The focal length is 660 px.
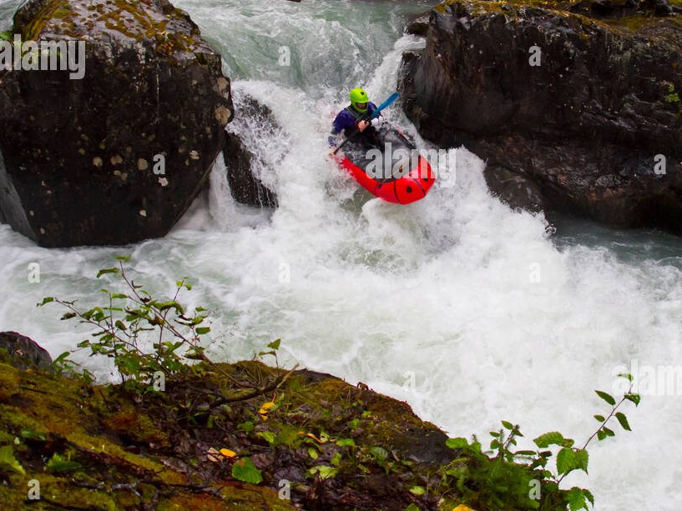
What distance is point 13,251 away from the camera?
801 cm

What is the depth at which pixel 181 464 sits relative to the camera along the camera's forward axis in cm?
297

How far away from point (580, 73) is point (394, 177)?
267 centimetres

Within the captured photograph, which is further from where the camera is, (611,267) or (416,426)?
(611,267)

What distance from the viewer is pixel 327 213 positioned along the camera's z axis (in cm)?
860

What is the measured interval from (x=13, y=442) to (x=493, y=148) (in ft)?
23.6

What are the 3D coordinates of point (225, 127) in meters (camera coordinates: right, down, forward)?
(-1.42, -1.61, 8.35)

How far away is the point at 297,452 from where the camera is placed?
3.32 meters

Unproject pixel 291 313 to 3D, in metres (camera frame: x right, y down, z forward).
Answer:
(-0.49, 0.60, 7.03)

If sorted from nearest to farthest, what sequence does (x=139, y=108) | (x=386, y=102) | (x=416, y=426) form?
(x=416, y=426)
(x=139, y=108)
(x=386, y=102)

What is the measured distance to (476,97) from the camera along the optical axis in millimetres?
8371

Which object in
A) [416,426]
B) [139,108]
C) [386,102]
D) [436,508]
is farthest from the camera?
[386,102]

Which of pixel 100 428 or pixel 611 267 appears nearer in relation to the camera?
pixel 100 428

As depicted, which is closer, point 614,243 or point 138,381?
point 138,381

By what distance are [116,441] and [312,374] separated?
66.3 inches

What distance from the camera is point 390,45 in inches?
401

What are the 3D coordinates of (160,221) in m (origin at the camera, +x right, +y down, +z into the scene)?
(-2.14, -0.43, 8.21)

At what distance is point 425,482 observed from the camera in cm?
324

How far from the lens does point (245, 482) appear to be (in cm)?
283

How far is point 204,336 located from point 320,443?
340 centimetres

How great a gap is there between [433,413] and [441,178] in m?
3.74

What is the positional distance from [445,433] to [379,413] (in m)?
0.42

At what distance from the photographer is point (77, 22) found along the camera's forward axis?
7.30m
